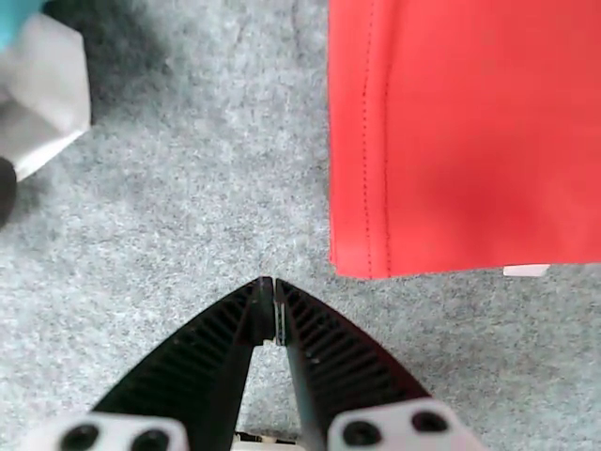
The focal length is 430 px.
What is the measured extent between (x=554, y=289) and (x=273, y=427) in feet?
0.47

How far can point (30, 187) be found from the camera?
15.2cm

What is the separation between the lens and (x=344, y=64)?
0.13 metres

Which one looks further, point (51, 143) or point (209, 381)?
point (51, 143)

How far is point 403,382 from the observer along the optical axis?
0.09 m

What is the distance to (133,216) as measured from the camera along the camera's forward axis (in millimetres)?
157

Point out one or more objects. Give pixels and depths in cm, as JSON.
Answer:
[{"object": "grey tabletop", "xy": [189, 188], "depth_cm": 15.2}]

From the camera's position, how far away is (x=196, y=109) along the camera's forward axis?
5.47 inches

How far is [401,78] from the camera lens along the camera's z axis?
0.13 metres

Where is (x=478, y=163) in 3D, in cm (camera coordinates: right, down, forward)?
(6.5, -1.9, 14.7)

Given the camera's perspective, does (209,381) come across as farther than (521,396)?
No

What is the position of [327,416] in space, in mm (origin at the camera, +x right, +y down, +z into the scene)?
(7, 36, 79)

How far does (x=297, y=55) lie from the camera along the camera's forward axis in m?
0.13

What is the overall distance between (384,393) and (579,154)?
0.12 meters

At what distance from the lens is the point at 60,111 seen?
11.6cm

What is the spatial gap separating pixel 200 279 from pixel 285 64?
0.09 m

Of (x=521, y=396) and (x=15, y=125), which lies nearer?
(x=15, y=125)

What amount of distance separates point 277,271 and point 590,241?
0.385ft
